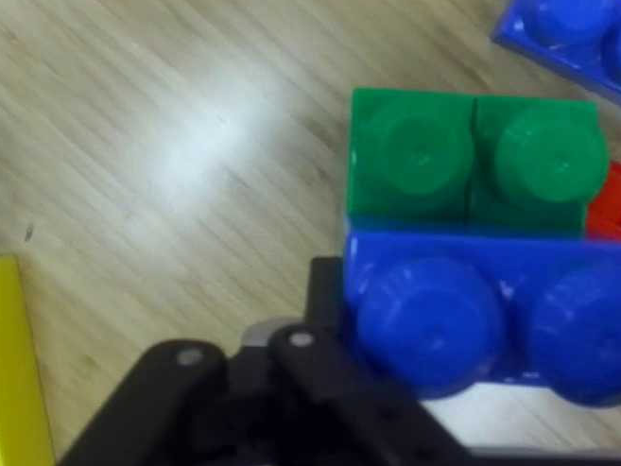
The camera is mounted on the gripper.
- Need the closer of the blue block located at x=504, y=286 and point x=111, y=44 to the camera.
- Between the blue block located at x=504, y=286 and point x=111, y=44, the lens is nearest to the blue block located at x=504, y=286.
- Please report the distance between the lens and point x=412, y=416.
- The distance between the lens and point x=412, y=416 is 9.4 cm.
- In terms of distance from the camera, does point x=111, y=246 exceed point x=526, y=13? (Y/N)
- Y.
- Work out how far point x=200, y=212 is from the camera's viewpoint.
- Along the camera's viewing axis, point x=200, y=212 is 27.8 cm out.
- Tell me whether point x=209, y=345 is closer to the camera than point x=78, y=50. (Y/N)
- Y.
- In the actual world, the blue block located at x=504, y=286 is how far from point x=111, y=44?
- distance from the blue block located at x=504, y=286 to point x=111, y=44 is roughly 19.3 cm
